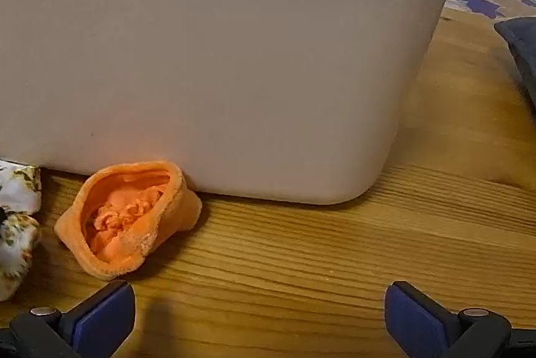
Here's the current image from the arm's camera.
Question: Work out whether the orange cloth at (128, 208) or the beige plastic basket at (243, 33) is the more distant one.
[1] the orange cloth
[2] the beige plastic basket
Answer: 1

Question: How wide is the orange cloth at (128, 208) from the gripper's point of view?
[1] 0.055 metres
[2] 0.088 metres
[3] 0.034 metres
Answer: 1

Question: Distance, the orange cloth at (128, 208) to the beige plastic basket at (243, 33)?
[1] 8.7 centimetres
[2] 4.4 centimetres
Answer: 1

